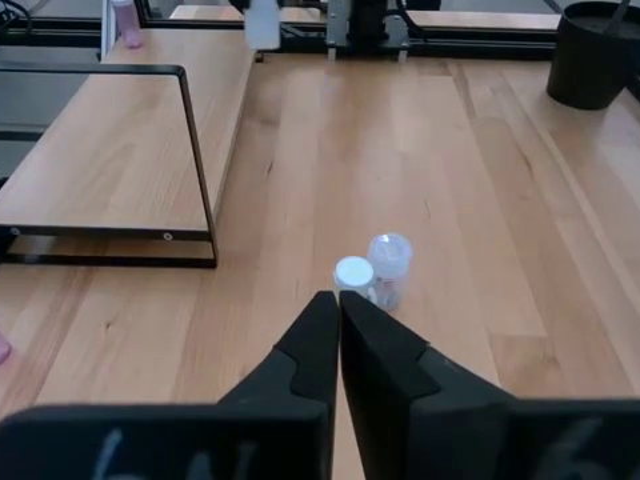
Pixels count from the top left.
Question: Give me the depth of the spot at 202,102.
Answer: 487 millimeters.

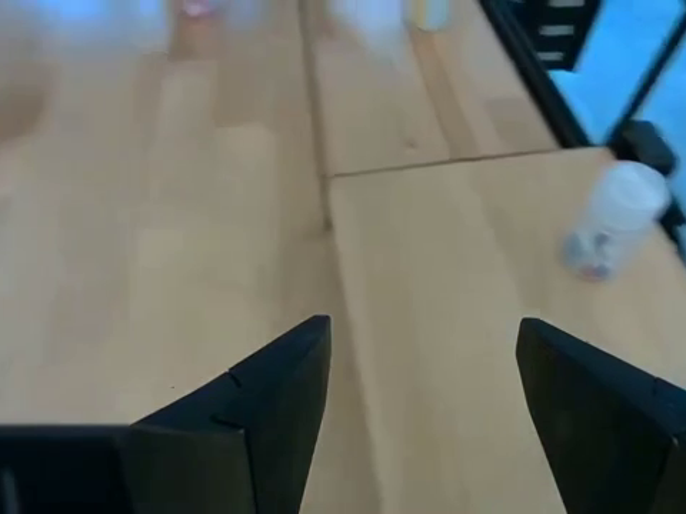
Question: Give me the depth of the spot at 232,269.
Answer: 317 millimeters.

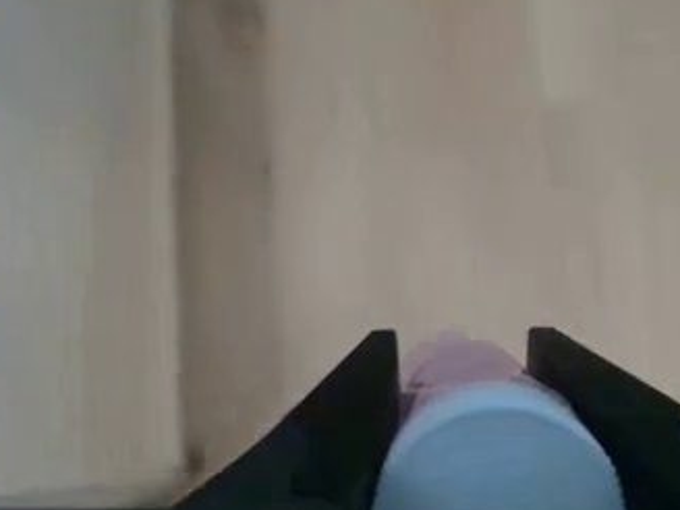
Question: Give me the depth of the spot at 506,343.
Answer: 329 millimeters.

